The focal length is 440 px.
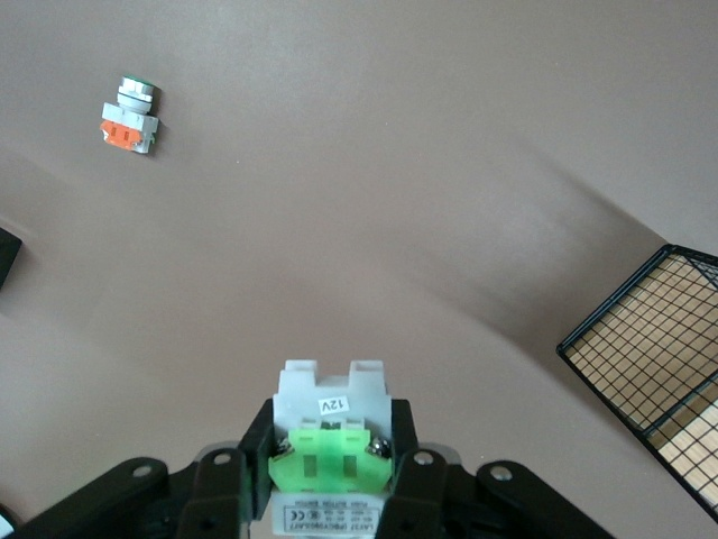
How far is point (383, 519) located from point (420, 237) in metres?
0.37

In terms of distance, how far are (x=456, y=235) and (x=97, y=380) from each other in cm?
43.5

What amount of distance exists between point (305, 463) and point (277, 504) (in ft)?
0.05

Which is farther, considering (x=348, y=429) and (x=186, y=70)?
(x=186, y=70)

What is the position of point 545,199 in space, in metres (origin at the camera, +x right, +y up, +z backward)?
(0.183, 0.075, -0.432)

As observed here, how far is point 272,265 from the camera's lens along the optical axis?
455 mm

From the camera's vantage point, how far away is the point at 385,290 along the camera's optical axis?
1.511 feet

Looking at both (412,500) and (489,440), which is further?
(489,440)

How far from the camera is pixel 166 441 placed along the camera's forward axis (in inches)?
20.35

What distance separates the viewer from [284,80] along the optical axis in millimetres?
405

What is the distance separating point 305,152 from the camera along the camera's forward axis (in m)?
0.42

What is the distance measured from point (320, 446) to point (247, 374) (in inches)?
15.13

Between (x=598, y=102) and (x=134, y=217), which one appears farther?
(x=134, y=217)

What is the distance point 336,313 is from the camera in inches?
18.44

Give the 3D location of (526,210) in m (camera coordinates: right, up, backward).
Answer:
(0.165, 0.064, -0.436)

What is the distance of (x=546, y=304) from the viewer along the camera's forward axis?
0.46 metres

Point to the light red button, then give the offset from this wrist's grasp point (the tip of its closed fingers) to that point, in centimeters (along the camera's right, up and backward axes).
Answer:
[333,455], offset (0.2, 0.8, 3.5)

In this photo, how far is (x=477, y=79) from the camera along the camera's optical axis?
403mm
